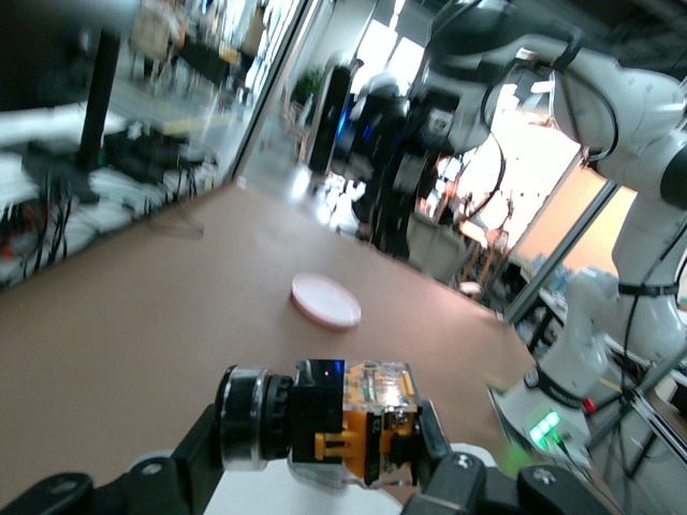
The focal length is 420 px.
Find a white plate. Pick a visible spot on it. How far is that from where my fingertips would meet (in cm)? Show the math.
Where the fingertips would meet: pixel (320, 419), depth ≈ 16.4 cm
White plate: pixel (320, 297), depth ≈ 102.6 cm
Ahead = object depth - fingertip depth = 102.6 - 16.4 = 86.2 cm
Right of the fingertips ≈ -5.5 cm
Down from the fingertips ≈ 2.5 cm
Total distance = sqrt(ahead^2 + right^2 + down^2) = sqrt(86.2^2 + (-5.5)^2 + 2.5^2) = 86.4 cm
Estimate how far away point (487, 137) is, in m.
0.490
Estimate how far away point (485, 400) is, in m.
1.071
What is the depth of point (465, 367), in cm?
117.8
